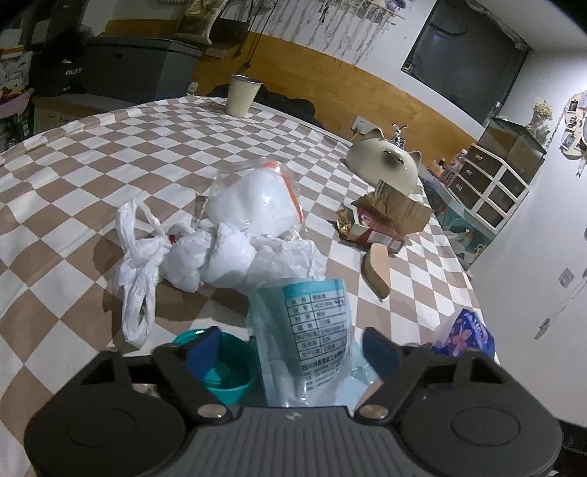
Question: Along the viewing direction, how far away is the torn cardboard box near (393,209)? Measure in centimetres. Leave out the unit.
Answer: 36.3

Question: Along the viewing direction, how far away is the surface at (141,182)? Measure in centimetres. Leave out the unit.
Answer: 25.9

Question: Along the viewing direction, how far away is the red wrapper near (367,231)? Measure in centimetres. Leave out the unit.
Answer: 32.3

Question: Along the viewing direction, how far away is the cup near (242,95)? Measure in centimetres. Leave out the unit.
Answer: 56.5

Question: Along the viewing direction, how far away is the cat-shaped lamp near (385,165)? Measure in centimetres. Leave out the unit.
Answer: 53.9

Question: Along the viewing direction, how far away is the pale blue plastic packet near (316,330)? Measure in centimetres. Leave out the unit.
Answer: 12.8

